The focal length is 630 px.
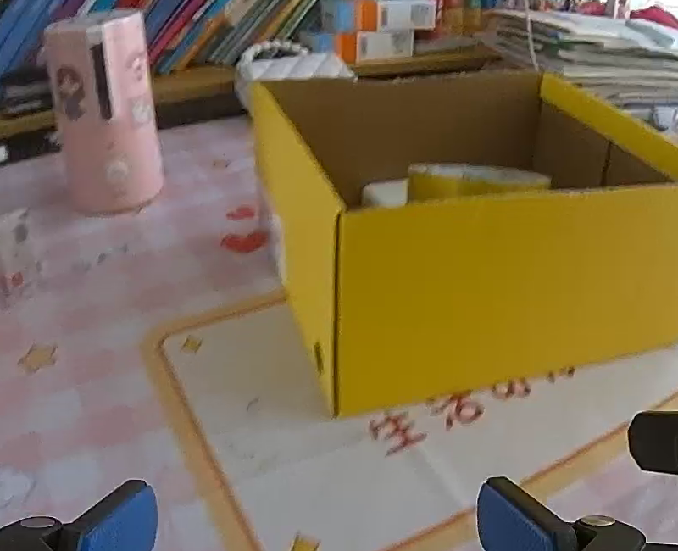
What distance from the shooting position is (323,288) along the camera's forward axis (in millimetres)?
295

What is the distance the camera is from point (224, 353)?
36.4 cm

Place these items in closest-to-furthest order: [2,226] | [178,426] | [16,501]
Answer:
1. [16,501]
2. [178,426]
3. [2,226]

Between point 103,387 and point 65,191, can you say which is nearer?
point 103,387

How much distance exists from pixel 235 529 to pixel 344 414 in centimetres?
8.6

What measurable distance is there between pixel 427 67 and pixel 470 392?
1.979 feet

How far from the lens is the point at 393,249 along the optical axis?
0.271 metres

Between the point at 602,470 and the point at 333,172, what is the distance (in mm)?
292

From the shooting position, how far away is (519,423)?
1.045 ft

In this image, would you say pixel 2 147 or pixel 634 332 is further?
pixel 2 147

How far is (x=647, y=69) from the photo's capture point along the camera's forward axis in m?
0.687

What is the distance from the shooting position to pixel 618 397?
0.335 m

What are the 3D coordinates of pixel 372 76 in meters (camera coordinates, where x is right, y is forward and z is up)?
(0.045, 0.814, 0.265)

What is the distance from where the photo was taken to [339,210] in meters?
0.257

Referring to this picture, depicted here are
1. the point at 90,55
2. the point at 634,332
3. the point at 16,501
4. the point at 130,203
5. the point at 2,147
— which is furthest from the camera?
the point at 2,147

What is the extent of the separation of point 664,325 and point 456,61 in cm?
58.5

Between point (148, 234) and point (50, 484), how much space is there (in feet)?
0.814

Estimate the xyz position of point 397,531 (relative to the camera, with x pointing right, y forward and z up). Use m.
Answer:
(0.027, 0.263, -0.112)

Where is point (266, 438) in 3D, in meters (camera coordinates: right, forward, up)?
(-0.036, 0.309, -0.081)

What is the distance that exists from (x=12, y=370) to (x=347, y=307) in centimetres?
21.6

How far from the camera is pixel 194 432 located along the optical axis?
0.309 meters

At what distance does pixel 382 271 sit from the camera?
0.275m

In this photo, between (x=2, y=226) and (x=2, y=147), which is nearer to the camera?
(x=2, y=226)
